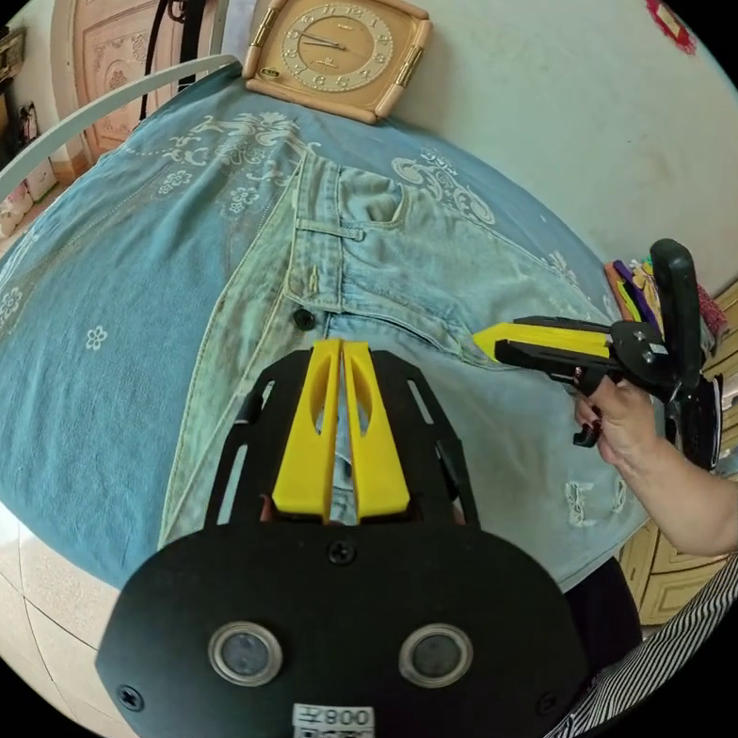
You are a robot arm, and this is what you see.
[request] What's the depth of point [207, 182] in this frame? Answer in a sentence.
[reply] The estimated depth of point [207, 182] from the camera is 8.8 inches.
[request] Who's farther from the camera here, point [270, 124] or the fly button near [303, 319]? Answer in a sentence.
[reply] Of point [270, 124] and the fly button near [303, 319], the one with the larger depth is point [270, 124].
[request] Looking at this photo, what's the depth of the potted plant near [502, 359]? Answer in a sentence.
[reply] I can't tell, because I don't see any potted plant.
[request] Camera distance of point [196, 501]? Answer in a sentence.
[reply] From the viewpoint of this photo, point [196, 501] is 5.5 inches away.
